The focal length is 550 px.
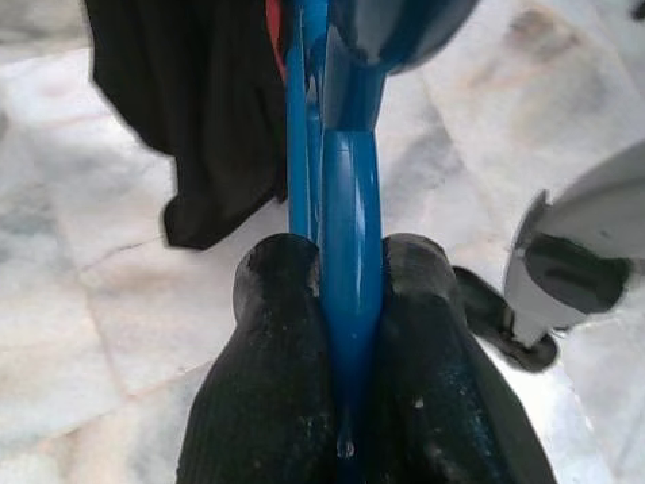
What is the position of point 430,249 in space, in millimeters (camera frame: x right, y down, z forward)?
(18, 1, 92)

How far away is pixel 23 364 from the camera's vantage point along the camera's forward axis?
2.420 ft

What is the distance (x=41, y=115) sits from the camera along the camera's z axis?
83.4cm

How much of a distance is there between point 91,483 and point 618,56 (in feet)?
3.469

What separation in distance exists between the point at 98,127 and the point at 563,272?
705mm

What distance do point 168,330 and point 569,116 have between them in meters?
0.728

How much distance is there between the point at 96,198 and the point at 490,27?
0.711 metres

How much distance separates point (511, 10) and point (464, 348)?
3.396 ft

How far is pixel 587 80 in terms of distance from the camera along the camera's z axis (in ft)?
3.084

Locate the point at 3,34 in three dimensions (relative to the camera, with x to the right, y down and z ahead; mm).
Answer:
(-519, -338, 862)

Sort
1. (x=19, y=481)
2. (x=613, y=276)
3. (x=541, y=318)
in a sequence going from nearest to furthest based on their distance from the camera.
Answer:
(x=613, y=276) < (x=541, y=318) < (x=19, y=481)

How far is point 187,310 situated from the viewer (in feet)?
2.523

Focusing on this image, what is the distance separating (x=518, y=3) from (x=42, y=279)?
901 mm

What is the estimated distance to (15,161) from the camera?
81.6cm

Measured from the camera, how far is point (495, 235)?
869 mm

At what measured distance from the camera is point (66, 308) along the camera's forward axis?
29.88 inches

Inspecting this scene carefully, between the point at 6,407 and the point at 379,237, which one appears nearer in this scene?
the point at 379,237

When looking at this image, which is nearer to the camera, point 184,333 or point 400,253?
point 400,253

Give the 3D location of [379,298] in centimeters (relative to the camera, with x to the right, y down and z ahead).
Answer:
(0.8, 0.8, 7.7)

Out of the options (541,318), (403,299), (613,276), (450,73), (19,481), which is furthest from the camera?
(450,73)

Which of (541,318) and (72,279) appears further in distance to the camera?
(72,279)

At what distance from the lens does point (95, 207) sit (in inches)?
31.44

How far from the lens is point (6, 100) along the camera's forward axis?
839 millimetres
